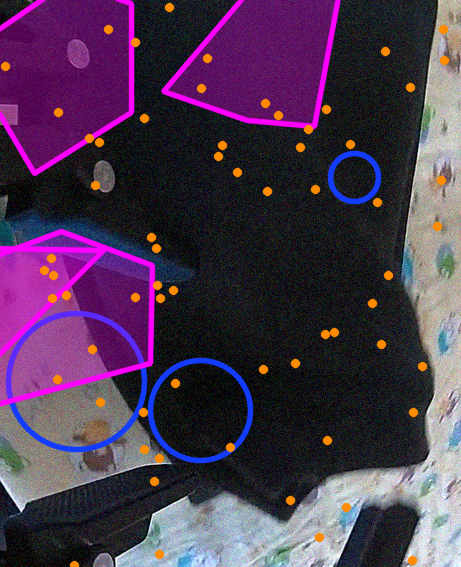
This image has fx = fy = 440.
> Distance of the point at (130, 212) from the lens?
9.3cm.
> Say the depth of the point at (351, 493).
29.8cm.
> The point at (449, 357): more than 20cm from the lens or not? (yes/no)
Yes.
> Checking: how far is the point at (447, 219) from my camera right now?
29.1cm.
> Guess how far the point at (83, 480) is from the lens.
20.1cm.
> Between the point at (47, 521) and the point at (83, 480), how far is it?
15.4cm.
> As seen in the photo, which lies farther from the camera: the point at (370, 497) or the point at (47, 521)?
The point at (370, 497).
